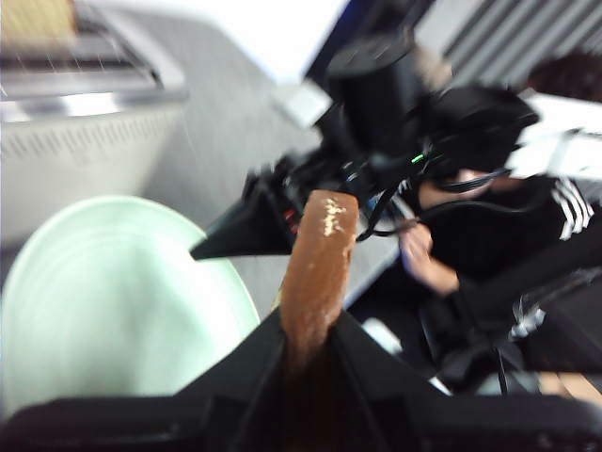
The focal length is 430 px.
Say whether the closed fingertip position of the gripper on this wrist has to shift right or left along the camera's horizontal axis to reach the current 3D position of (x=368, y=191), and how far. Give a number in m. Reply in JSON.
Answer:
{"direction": "right", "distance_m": 0.044}

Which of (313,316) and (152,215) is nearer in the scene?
(313,316)

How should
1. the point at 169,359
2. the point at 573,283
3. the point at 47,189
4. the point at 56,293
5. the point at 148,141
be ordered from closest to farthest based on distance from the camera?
the point at 56,293
the point at 169,359
the point at 47,189
the point at 148,141
the point at 573,283

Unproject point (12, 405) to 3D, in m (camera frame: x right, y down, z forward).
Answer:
(-0.133, 0.080, 0.191)

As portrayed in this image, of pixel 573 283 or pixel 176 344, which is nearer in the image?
pixel 176 344

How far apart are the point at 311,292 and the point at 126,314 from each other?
21.5 cm

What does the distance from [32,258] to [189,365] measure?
124 millimetres

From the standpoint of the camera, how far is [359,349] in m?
0.096

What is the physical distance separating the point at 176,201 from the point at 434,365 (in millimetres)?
394

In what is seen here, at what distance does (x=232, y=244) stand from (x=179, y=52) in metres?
0.738

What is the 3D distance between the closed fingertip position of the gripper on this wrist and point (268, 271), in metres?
0.461

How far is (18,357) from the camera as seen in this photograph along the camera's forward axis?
205 mm

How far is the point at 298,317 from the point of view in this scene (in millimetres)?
104

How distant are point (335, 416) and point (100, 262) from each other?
219 millimetres

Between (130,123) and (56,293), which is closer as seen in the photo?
(56,293)

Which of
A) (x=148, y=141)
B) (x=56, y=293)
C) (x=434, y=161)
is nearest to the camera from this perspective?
(x=56, y=293)

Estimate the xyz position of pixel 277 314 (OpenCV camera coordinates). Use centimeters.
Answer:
(-0.8, 2.4, 11.9)

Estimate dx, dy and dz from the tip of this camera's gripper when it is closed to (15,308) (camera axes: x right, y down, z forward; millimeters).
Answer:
(-143, 13, 77)

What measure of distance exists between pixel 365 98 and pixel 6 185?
28.1cm

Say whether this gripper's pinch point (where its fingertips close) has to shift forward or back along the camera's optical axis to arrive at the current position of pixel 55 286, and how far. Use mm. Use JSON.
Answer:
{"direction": "forward", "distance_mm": 104}

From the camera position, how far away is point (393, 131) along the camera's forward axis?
0.924 feet

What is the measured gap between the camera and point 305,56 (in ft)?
5.624

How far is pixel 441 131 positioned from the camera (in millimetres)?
302

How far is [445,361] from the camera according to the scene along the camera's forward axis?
0.507 metres

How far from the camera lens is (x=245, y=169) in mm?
727

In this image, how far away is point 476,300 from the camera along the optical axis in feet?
1.626

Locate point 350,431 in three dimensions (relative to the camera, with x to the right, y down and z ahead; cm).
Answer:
(0.9, 4.4, 9.3)
